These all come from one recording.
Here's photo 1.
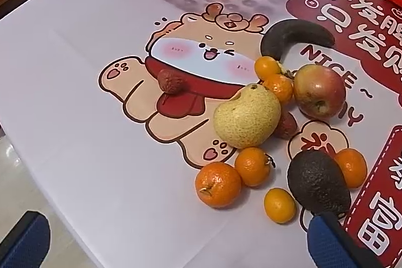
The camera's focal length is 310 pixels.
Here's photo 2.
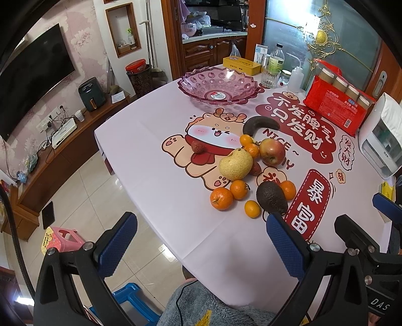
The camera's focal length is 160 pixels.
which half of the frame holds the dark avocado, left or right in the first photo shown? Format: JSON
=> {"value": "right"}
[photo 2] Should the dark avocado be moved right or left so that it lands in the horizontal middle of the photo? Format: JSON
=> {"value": "left"}
